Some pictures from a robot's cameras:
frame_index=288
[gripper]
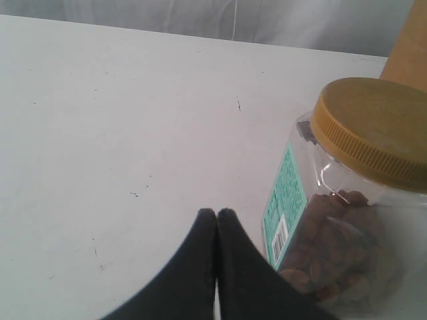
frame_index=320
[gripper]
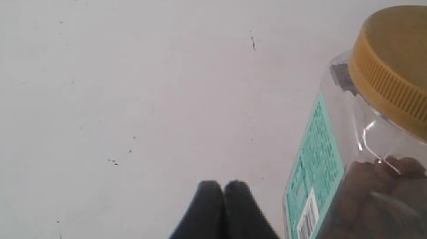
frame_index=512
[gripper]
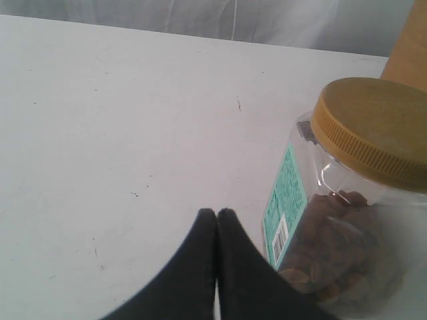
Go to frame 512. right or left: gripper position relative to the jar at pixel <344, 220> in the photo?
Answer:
left
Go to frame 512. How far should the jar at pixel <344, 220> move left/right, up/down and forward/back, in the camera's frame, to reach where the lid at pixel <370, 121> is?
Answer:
right: 1.1 centimetres, then up: 5.6 centimetres, then back: 0.6 centimetres
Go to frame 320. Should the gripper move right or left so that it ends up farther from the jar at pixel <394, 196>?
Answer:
left
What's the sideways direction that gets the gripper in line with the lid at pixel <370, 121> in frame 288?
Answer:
right
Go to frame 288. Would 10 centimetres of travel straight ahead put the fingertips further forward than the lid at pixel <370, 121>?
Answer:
yes
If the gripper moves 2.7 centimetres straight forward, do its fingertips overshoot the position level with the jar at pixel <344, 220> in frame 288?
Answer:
no
